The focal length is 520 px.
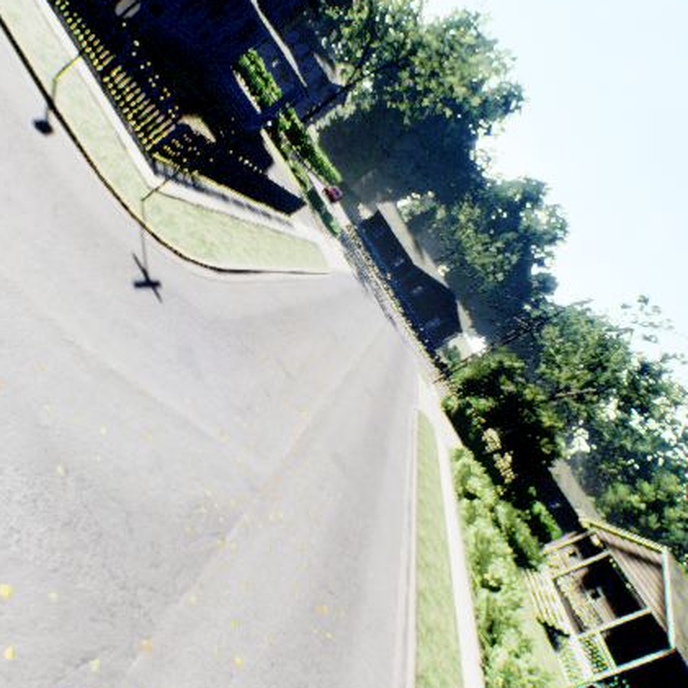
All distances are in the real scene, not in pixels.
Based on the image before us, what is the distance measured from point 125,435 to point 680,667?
32407mm

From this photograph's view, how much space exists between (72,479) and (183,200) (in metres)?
9.52

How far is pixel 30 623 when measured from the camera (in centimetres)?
403

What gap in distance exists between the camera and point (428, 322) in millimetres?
75576

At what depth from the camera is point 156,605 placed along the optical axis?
211 inches

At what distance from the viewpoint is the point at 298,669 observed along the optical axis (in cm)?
707

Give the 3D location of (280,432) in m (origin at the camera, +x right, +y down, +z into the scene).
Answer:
(-1.36, 1.79, 10.76)

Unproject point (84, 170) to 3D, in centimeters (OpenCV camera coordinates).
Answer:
(-481, -321, 901)

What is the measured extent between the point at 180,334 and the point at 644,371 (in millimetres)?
52468

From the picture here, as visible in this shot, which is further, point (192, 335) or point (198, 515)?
point (192, 335)

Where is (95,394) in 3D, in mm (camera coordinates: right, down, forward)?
(-3066, 619, 6146)

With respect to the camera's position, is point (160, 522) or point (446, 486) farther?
point (446, 486)

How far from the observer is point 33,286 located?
20.0 feet

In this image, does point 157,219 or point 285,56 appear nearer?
point 157,219

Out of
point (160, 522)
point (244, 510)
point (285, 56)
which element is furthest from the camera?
point (285, 56)

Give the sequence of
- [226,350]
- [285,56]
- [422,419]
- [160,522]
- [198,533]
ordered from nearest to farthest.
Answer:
[160,522] < [198,533] < [226,350] < [285,56] < [422,419]

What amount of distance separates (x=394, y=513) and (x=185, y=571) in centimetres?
980

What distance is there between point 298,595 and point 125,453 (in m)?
3.68

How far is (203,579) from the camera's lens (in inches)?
246

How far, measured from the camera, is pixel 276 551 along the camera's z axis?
815cm

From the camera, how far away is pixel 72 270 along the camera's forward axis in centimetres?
705

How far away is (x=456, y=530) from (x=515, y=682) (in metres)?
8.18

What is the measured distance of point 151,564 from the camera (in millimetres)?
5580
